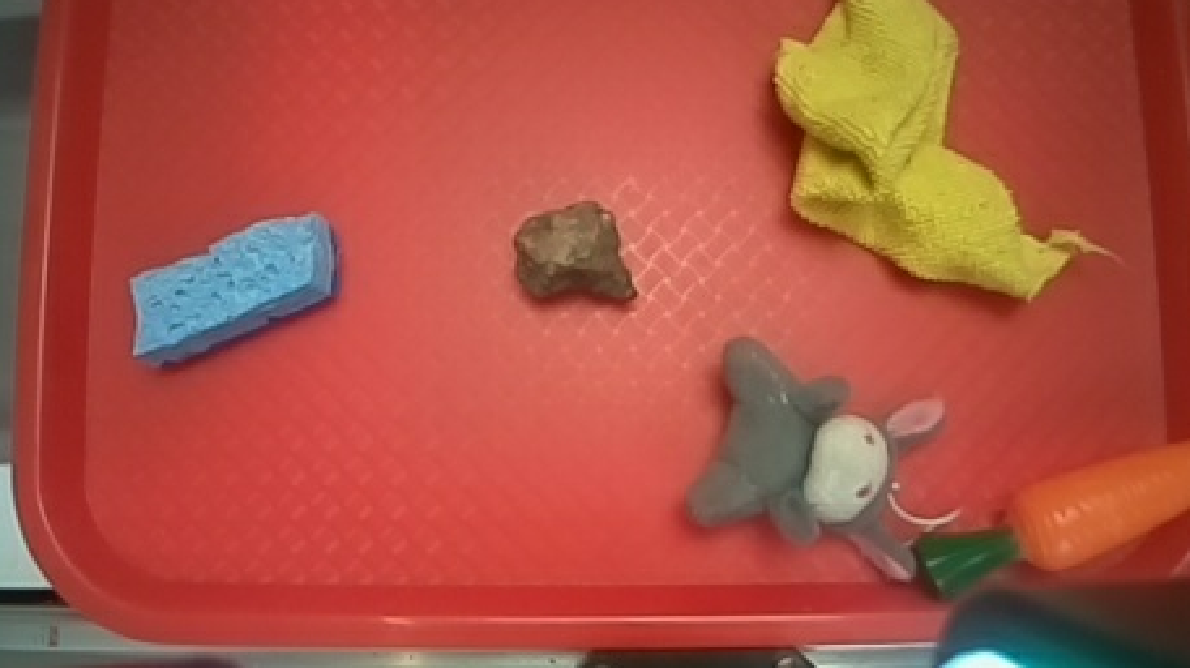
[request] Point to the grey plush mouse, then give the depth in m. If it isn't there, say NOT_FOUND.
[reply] (802,444), 0.263 meters
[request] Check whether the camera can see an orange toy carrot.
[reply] Yes
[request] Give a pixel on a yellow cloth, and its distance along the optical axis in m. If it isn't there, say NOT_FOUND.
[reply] (901,142), 0.264 meters
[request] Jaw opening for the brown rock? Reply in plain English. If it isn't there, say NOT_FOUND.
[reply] Approximately 0.034 meters.
